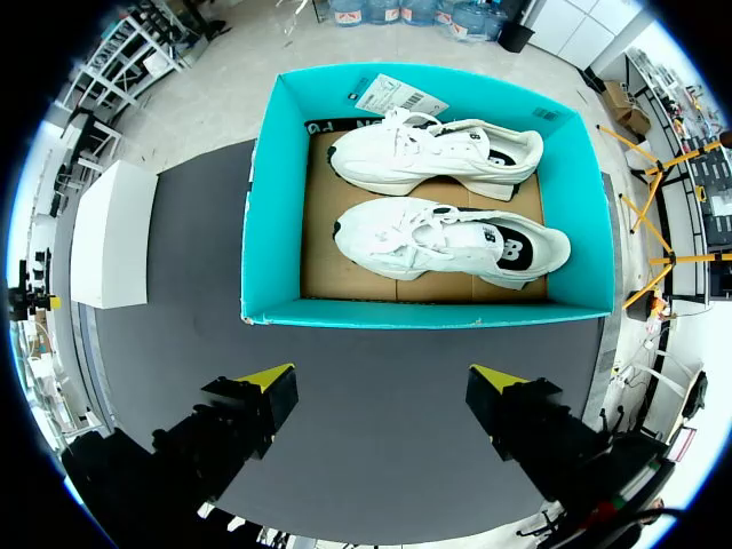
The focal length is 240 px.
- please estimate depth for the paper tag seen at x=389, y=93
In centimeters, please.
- Approximately 23.7 centimeters
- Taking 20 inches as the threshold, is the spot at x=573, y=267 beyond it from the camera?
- Nope
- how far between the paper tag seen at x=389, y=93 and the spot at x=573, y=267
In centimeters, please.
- Approximately 34.3 centimeters
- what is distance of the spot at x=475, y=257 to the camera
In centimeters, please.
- Approximately 23.3 centimeters
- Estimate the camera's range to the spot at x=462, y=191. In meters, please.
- Approximately 0.337 meters
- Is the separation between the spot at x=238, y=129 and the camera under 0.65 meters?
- Yep
